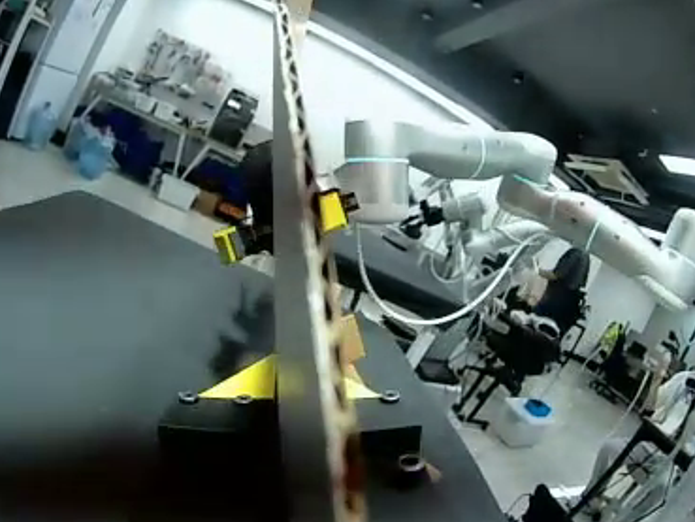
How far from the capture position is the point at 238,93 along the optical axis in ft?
13.526

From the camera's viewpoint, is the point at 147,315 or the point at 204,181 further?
the point at 204,181

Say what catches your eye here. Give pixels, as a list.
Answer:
- box (302,146)

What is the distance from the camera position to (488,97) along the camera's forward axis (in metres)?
4.760

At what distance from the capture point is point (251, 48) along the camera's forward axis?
432.8cm

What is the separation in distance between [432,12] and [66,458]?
198.37 inches

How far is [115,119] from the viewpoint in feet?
12.008

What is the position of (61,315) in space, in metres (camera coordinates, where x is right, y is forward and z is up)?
(-0.265, 0.303, -0.061)

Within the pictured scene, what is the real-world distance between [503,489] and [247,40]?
16.896 ft

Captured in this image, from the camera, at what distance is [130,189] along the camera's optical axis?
11.415 ft

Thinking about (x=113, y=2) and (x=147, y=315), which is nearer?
(x=147, y=315)

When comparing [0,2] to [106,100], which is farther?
[106,100]

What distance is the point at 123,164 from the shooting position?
3811 millimetres

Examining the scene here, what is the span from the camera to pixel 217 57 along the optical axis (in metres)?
4.260

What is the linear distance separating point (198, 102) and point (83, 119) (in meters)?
1.484

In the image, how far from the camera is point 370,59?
4531 millimetres

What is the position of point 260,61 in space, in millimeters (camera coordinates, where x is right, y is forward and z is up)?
(-1030, 4395, 2465)

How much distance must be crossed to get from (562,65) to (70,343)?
15.965ft
